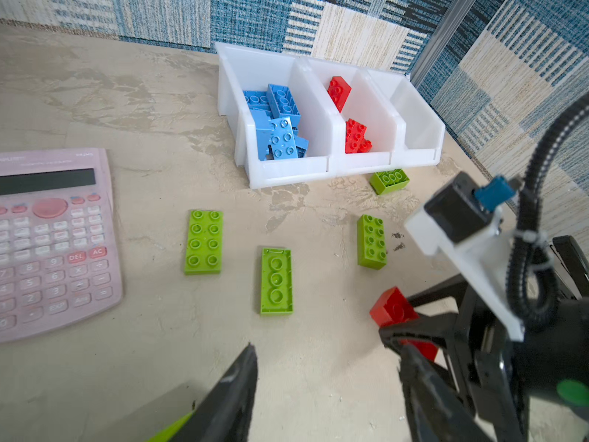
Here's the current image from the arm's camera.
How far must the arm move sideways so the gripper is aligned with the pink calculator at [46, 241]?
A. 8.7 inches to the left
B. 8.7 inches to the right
A.
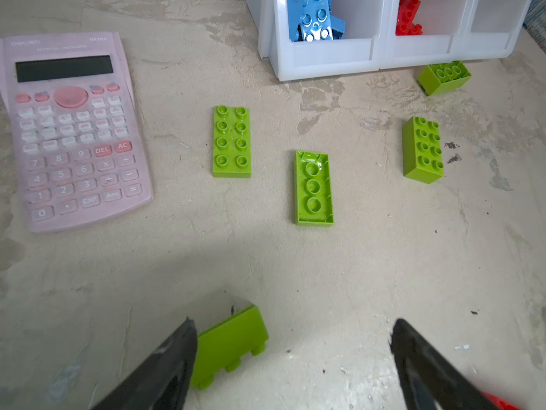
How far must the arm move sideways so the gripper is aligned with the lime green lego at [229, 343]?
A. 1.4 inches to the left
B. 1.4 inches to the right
A.
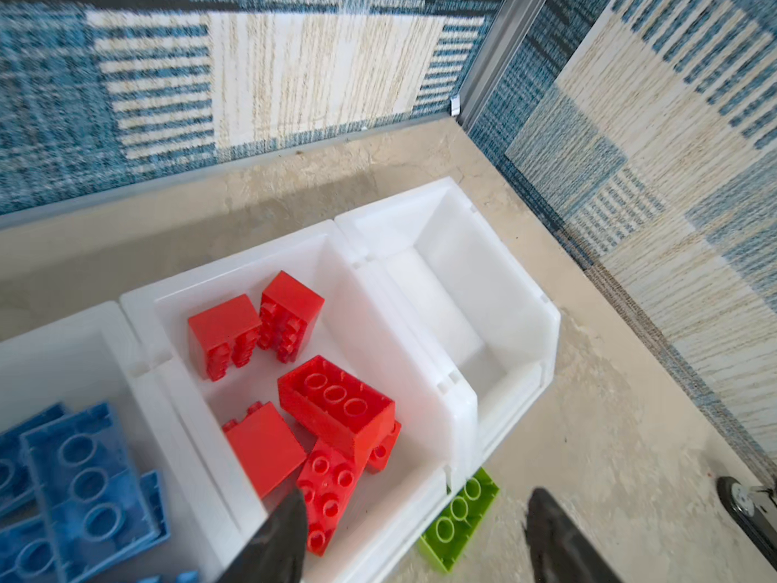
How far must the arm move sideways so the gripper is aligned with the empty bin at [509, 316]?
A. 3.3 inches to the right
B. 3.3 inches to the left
A.
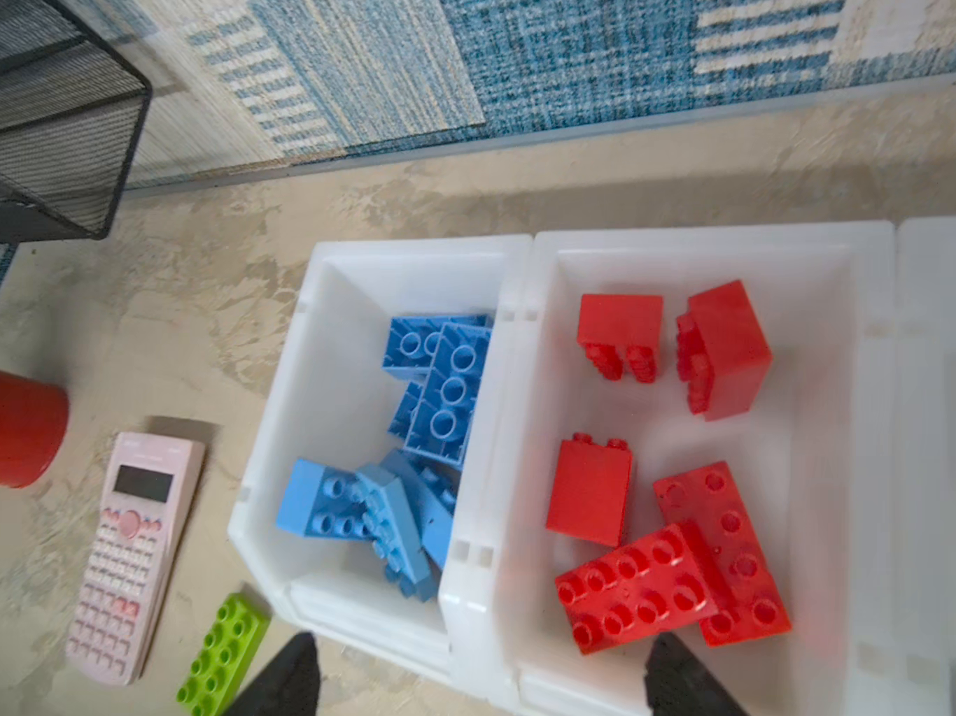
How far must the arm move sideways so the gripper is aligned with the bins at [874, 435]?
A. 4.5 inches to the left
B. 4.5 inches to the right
B.
